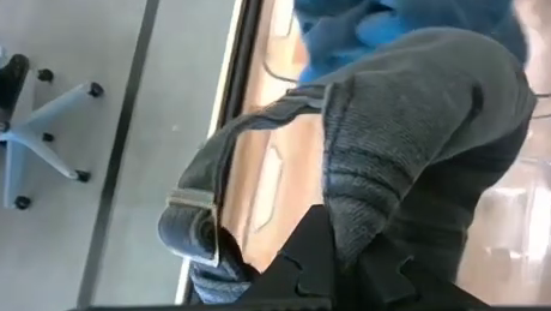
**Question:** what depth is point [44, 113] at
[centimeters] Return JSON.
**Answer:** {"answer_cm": 181.3}

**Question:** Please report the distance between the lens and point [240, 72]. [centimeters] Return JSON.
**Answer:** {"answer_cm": 46.9}

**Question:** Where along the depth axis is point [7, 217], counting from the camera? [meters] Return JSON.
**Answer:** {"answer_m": 1.934}

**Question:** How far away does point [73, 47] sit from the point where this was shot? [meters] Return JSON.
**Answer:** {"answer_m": 1.950}

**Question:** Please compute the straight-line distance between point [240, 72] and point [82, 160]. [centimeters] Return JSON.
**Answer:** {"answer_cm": 155.3}

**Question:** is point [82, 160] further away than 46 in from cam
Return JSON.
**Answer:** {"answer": true}

